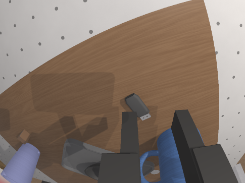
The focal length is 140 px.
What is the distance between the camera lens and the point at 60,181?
42.4 centimetres

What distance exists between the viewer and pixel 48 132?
25.6cm

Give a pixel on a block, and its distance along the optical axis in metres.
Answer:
(24, 136), 0.257 metres

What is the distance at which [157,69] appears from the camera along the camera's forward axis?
0.550 feet

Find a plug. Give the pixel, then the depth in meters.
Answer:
(137, 106), 0.190 meters

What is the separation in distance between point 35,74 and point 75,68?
71mm

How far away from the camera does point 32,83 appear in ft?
0.64

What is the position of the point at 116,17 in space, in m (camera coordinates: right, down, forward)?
(-0.006, -0.078, 0.139)

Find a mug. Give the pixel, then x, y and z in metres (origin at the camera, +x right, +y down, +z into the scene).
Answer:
[167, 168], at (0.060, 0.106, 0.171)

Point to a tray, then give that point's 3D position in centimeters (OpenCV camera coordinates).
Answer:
(87, 157), at (-7.6, 14.5, 28.6)

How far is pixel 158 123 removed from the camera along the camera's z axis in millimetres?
215

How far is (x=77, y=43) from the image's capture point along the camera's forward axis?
0.16 meters

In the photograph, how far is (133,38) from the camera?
0.15 metres

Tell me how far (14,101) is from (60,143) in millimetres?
125

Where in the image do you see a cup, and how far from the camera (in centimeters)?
(22, 166), 24.0 centimeters

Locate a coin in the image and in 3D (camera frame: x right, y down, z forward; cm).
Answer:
(155, 172), at (7.7, 19.5, 30.4)

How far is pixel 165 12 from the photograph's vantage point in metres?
0.13

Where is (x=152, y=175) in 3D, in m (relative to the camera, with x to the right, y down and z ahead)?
(0.073, 0.213, 0.318)

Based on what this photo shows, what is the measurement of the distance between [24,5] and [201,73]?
0.25 meters

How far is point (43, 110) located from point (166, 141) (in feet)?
0.69
